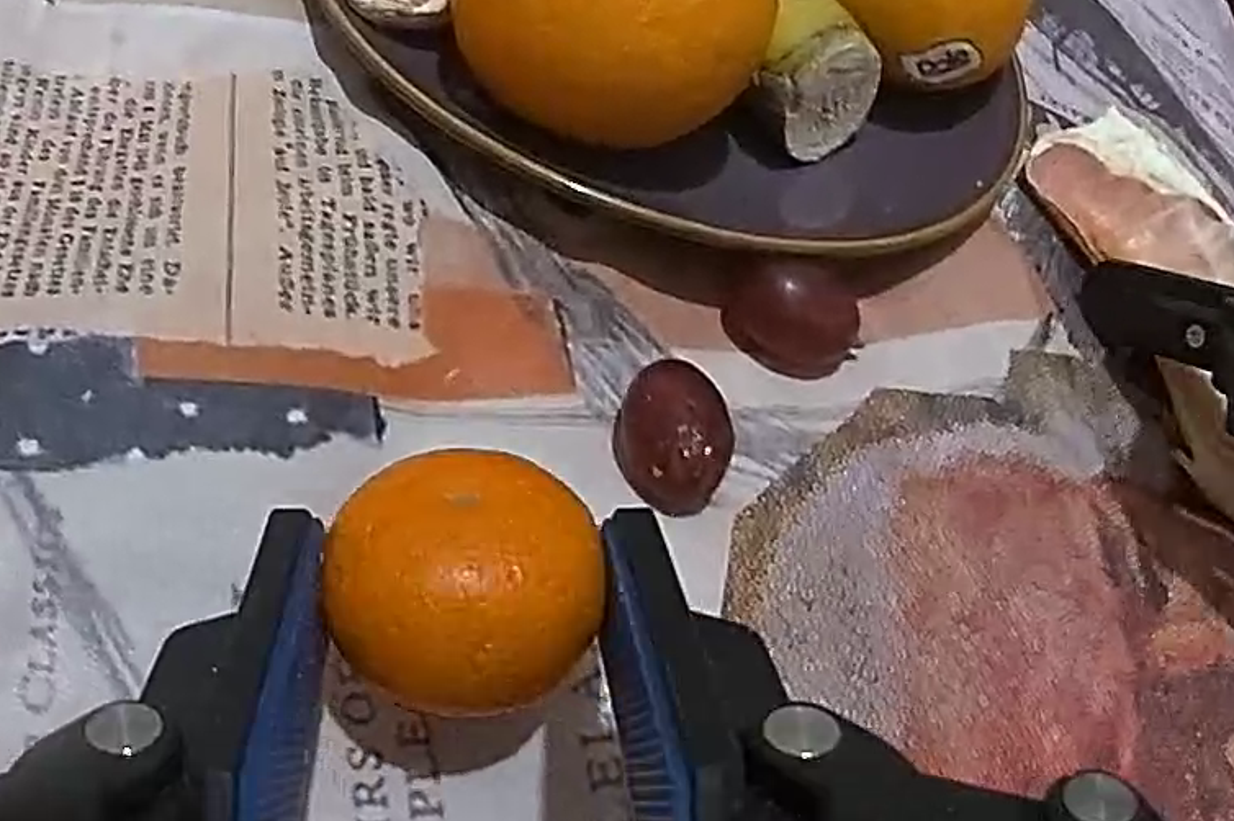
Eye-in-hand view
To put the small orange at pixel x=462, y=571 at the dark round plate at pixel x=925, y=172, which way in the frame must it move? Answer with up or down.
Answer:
Up.
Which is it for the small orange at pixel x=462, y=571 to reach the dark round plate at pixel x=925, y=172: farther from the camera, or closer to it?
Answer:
Farther.
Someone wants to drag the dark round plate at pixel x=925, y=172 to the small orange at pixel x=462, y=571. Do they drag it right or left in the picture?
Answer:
Left.
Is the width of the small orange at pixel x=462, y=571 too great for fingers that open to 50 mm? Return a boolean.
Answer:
False
